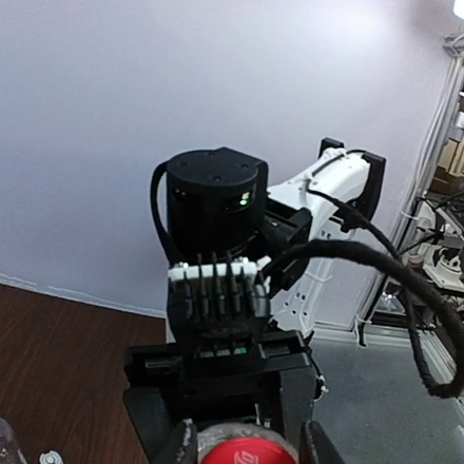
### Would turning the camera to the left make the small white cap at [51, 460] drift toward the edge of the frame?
no

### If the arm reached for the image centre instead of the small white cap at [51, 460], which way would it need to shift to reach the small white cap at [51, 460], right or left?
left

